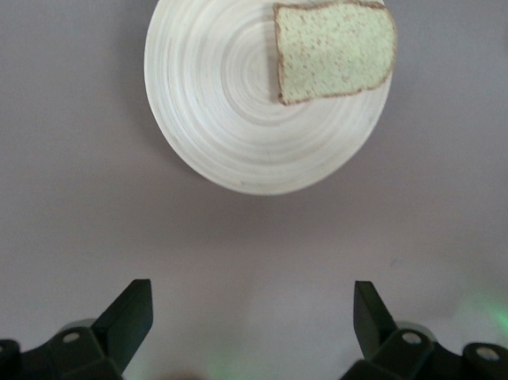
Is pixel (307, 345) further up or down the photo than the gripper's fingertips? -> Down.
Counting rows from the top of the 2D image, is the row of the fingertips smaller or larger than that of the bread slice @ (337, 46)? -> Larger.
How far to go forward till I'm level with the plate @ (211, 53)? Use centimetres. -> About 24.8 centimetres.
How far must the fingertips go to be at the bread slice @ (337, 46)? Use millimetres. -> About 338 millimetres.
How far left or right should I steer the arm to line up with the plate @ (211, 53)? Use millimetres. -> Left 63 millimetres.
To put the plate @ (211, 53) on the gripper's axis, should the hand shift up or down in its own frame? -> Up.
